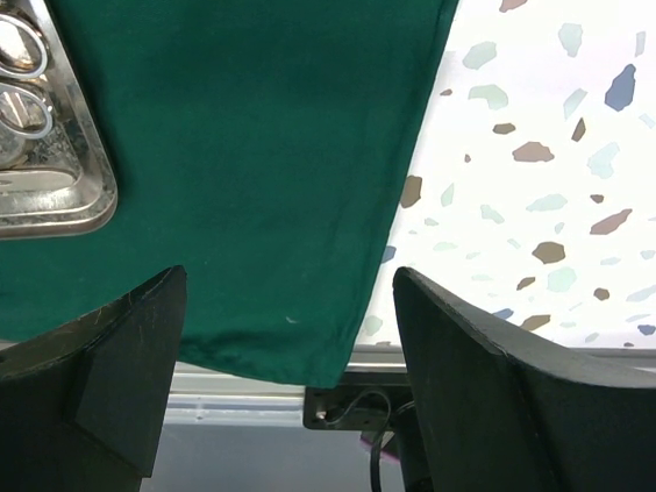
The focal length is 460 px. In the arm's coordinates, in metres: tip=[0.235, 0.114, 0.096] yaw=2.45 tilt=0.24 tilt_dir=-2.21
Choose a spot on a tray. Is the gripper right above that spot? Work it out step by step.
Tray: at (87, 207)
Going straight down, the gripper lands at: (292, 150)
Error right in the picture ≈ -0.106 m
Error up in the picture ≈ -0.032 m
Picture right, in the arm's axes = (cos(yaw), sin(yaw)) = (cos(2.45), sin(2.45)) = (-0.770, 0.638)
Picture up, in the arm's axes = (-sin(yaw), cos(yaw)) = (-0.638, -0.770)
Move = error right × picture right + error up × picture up = -0.106 × (-0.770, 0.638) + (-0.032) × (-0.638, -0.770) = (0.102, -0.043) m
Target = tip + move = (0.235, 0.114) + (0.102, -0.043) = (0.337, 0.071) m
Length of the move = √(0.102² + (-0.043)²) = 0.111 m
Lined up (within 0.02 m)? 0.111 ≥ 0.02, so no
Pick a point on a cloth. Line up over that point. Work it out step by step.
Cloth: at (262, 108)
Going straight down, the gripper lands at: (292, 150)
Error right in the picture ≈ -0.013 m
Error up in the picture ≈ 0.022 m
Picture right, in the arm's axes = (cos(yaw), sin(yaw)) = (cos(2.45), sin(2.45)) = (-0.770, 0.638)
Picture up, in the arm's axes = (-sin(yaw), cos(yaw)) = (-0.638, -0.770)
Move = error right × picture right + error up × picture up = -0.013 × (-0.770, 0.638) + 0.022 × (-0.638, -0.770) = (-0.004, -0.025) m
Target = tip + move = (0.235, 0.114) + (-0.004, -0.025) = (0.231, 0.089) m
Length of the move = √((-0.004)² + (-0.025)²) = 0.025 m
Lined up already (within 0.02 m)? 0.025 ≥ 0.02, so no
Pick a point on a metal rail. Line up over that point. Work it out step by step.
Metal rail: at (262, 411)
Going straight down, the gripper lands at: (292, 150)
Error right in the picture ≈ -0.024 m
Error up in the picture ≈ -0.242 m
Picture right, in the arm's axes = (cos(yaw), sin(yaw)) = (cos(2.45), sin(2.45)) = (-0.770, 0.638)
Picture up, in the arm's axes = (-sin(yaw), cos(yaw)) = (-0.638, -0.770)
Move = error right × picture right + error up × picture up = -0.024 × (-0.770, 0.638) + (-0.242) × (-0.638, -0.770) = (0.173, 0.171) m
Target = tip + move = (0.235, 0.114) + (0.173, 0.171) = (0.408, 0.285) m
Length of the move = √(0.173² + 0.171²) = 0.243 m
Lined up already (within 0.02 m)? 0.243 ≥ 0.02, so no
